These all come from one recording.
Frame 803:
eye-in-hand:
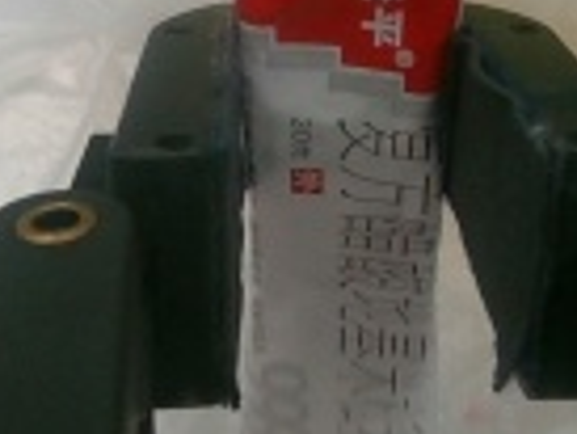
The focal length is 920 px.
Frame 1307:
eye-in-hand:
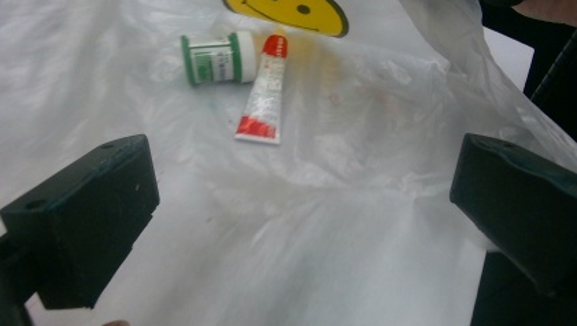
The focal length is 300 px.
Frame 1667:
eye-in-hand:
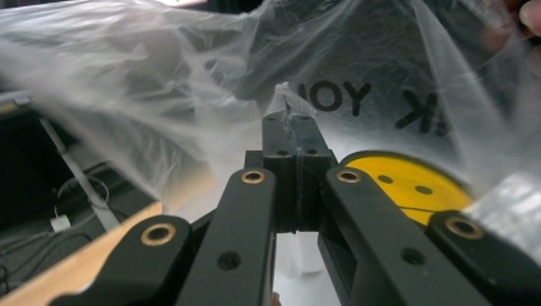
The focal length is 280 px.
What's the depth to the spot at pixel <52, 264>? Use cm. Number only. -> 130.3
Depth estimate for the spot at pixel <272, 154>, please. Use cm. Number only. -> 8.7
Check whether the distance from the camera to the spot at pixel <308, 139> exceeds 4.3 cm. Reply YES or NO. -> YES
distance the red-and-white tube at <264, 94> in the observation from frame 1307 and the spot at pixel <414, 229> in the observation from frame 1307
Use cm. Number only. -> 15.1
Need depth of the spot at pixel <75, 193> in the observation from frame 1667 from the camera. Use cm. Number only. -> 150.6
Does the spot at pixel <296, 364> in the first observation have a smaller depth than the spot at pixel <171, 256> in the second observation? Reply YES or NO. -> YES
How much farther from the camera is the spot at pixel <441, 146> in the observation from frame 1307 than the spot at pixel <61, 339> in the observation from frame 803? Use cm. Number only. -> 18.2
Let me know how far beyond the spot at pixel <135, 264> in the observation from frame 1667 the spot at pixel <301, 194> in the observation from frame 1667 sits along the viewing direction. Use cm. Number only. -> 3.7
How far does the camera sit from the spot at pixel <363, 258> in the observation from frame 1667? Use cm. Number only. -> 5.7
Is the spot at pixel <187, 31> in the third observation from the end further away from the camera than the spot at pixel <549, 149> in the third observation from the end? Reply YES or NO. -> YES
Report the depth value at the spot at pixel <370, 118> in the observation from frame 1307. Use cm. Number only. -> 25.6
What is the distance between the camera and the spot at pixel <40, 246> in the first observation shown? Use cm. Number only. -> 7.4
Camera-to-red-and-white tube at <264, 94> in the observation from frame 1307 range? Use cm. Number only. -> 24.2
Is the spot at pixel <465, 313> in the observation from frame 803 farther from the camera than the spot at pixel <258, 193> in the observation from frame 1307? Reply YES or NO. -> NO
